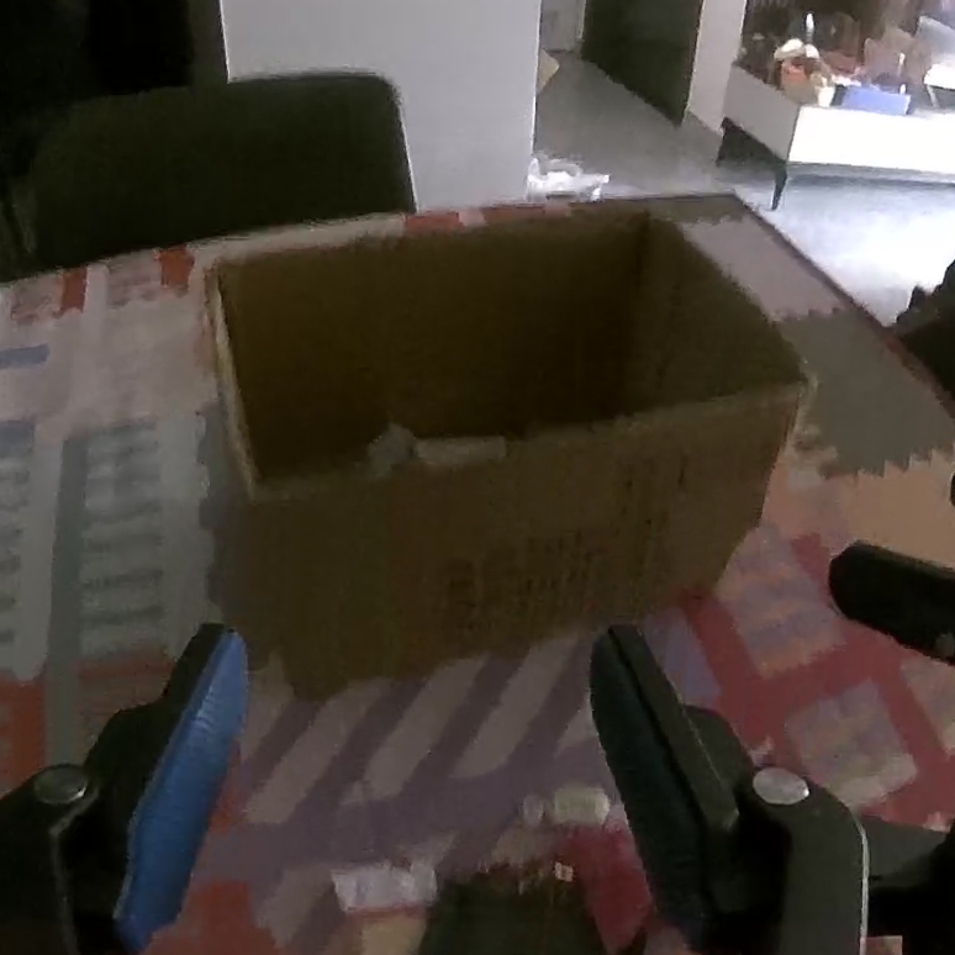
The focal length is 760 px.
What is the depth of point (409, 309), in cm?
38.1
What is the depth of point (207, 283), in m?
0.328
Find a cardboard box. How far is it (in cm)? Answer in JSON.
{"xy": [595, 397], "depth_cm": 46.1}
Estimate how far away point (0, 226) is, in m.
1.403
